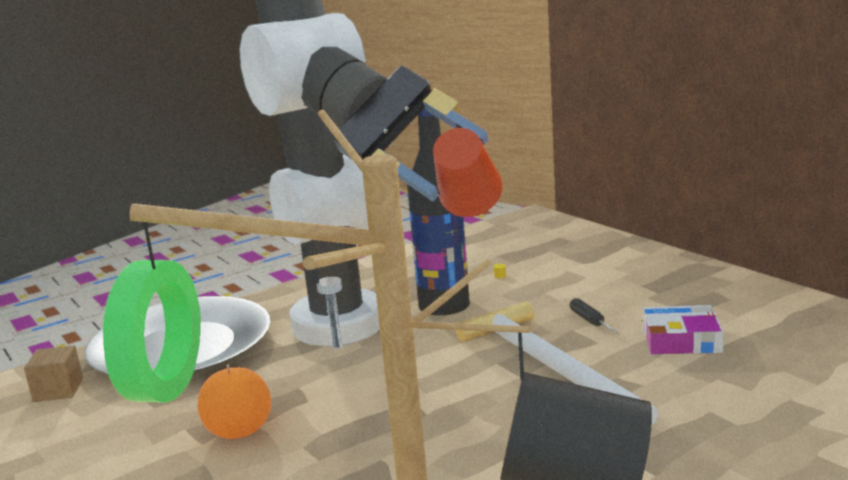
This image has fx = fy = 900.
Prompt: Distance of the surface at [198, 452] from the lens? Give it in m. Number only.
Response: 1.00

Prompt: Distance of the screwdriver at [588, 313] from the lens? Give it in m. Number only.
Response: 1.22

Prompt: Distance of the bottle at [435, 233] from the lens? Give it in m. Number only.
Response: 1.25

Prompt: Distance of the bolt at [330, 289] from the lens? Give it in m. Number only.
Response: 0.53

